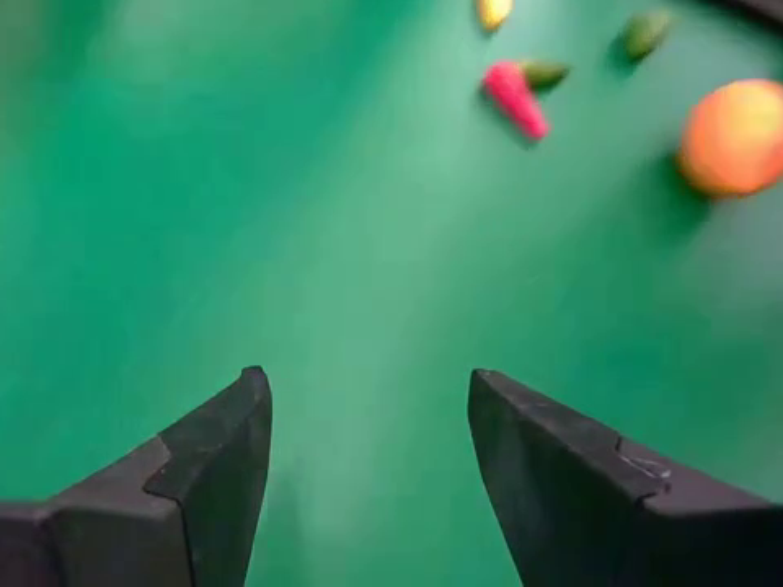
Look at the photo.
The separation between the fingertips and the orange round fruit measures 12 in.
